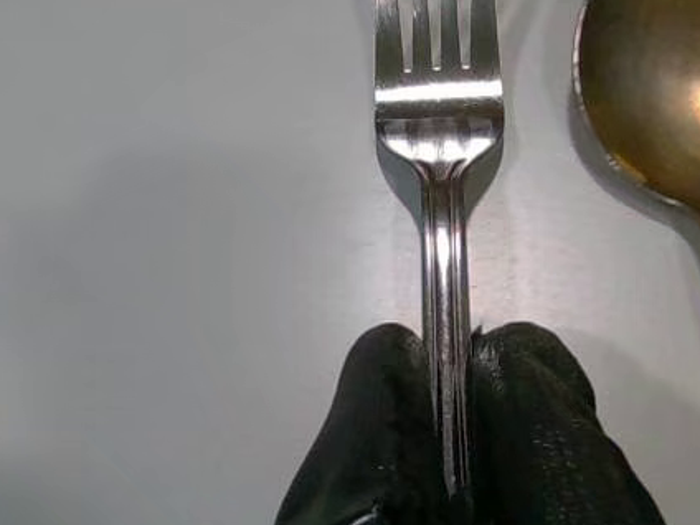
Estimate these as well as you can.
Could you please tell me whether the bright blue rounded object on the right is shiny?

It's shiny, but gold-coloured, not blue.

If I'm looking through this camera, how far away is the gold-coloured metal spoon at (694, 52)? (Unit: cm) Tell me briefly.

About 10.7 cm from the camera.

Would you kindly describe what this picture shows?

Two dark gripper fingers are at the handle of a shiny silver fork on a pale grey surface, with part of a rounded gold-coloured metal object at the right.

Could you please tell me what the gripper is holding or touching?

The handle of a silver fork.

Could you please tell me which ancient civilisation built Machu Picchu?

The Inca.

Give me the range from the camera to the silver metal fork at (436, 99). (Unit: cm) Answer in a sentence.

It's roughly 11.4 cm from the lens.

